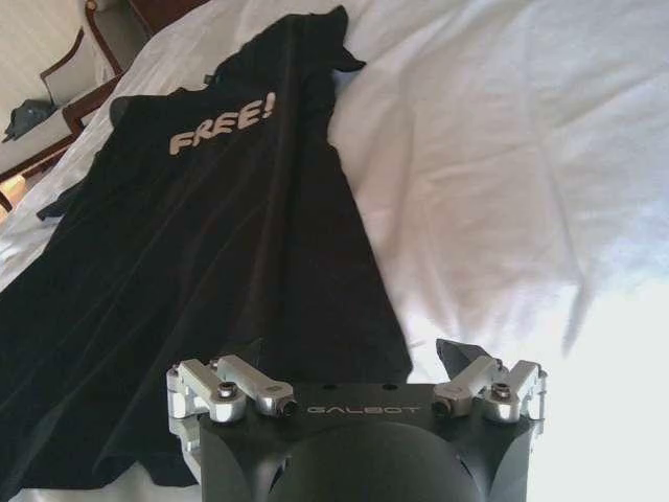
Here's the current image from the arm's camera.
the spot at pixel column 459, row 412 vs the T-shirt @ column 208, row 241 closest: The spot at pixel column 459, row 412.
the spot at pixel column 102, row 82 vs the spot at pixel column 188, row 297 closest: The spot at pixel column 188, row 297.
the spot at pixel column 163, row 232 vs the spot at pixel column 241, row 253 closest: The spot at pixel column 241, row 253.
the spot at pixel column 21, row 266 vs the spot at pixel column 78, row 265 closest: The spot at pixel column 78, row 265.
est. distance the T-shirt @ column 208, row 241 to the spot at pixel column 163, row 232: 6.2 cm.
the spot at pixel column 459, row 412 → the spot at pixel column 241, row 253 length: 24.5 cm.
